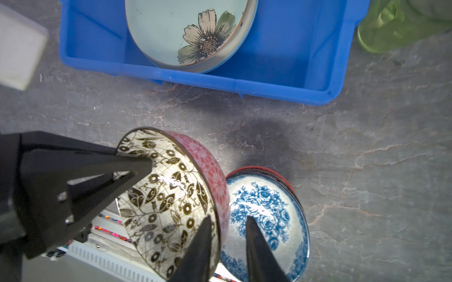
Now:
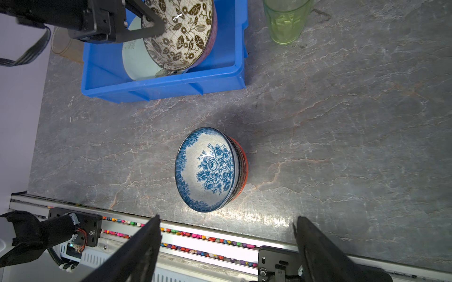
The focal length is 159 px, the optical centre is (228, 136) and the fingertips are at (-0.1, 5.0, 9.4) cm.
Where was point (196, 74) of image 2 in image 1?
[261, 87]
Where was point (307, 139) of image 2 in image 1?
[366, 187]
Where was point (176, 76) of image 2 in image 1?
[225, 80]
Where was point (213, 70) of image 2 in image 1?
[291, 90]
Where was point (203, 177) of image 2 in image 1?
[237, 217]
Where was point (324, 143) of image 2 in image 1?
[386, 197]
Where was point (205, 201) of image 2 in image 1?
[244, 260]
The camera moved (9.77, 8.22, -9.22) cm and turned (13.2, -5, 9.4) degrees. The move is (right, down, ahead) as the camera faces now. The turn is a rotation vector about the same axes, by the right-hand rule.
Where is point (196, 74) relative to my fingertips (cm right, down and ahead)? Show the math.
Same point in image 1: (261, 87)
Lens distortion: small
Without the rotation = (261, 87) rotated by (-13.2, 5, -9.4) degrees = (269, 119)
Shift in x = 269 - 196 = 73 px
Pixels from centre = 269 - 228 = 41 px
Depth = (focal length * move right - pixels from centre * move ahead) / shift = (159 * 9.77 - 41 * (-9.22)) / 73 = (1553.43 - (-378.02)) / 73 = 1931.45 / 73 = 26.5 cm
Right of the camera ≈ -5.3 cm
Down from the camera ≈ -9.6 cm
From the fingertips = (right, down, depth) - fingertips = (-5.3, -9.6, 26.5) - (-0.1, 5.0, 9.4) = (-5.2, -14.6, 17.1) cm
Would closing now pinch that exact spot? no
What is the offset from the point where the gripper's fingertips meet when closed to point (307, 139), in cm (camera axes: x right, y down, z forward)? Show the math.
Same point in image 1: (366, 187)
Lens distortion: small
Without the rotation = (366, 187) rotated by (-13.2, 5, -9.4) degrees = (419, 208)
Shift in x = 419 - 307 = 112 px
Pixels from centre = 419 - 228 = 191 px
Depth = (focal length * move right - pixels from centre * move ahead) / shift = (159 * 9.77 - 191 * (-9.22)) / 112 = (1553.43 - (-1761.02)) / 112 = 3314.45 / 112 = 29.6 cm
Right of the camera = (x - centre x) * depth / focal length = (307 - 228) * 29.6 / 159 = 14.7 cm
Down from the camera = (y - centre y) * depth / focal length = (139 - 136) * 29.6 / 159 = 0.6 cm
From the fingertips = (right, down, depth) - fingertips = (14.7, 0.6, 29.6) - (-0.1, 5.0, 9.4) = (14.8, -4.4, 20.2) cm
Would closing now pinch that exact spot? no
